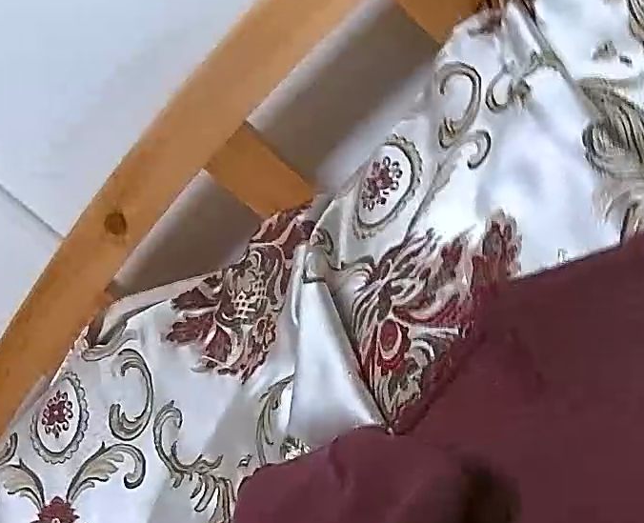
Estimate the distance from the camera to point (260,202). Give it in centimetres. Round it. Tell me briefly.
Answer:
Roughly 55cm.
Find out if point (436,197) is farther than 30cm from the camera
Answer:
Yes
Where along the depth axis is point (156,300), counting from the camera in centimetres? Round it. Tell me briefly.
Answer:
Around 58cm.
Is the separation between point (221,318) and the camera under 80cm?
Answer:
Yes
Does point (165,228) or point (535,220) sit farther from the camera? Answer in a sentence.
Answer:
Point (165,228) is further.
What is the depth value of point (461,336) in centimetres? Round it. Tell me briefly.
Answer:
Approximately 28cm.
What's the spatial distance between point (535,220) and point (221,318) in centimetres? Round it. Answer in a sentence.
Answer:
I get 31cm.
